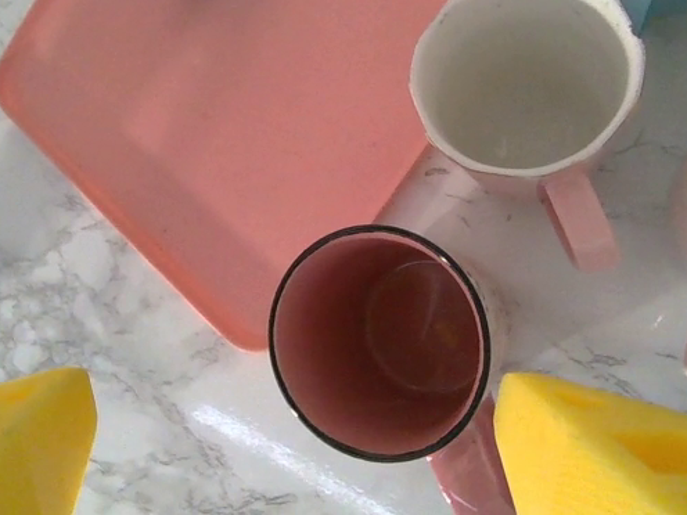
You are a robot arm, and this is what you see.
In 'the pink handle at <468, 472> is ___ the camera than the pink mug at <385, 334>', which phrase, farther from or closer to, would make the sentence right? closer to
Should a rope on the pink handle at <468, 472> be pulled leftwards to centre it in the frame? yes
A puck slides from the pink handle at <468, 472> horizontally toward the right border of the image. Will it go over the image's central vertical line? no
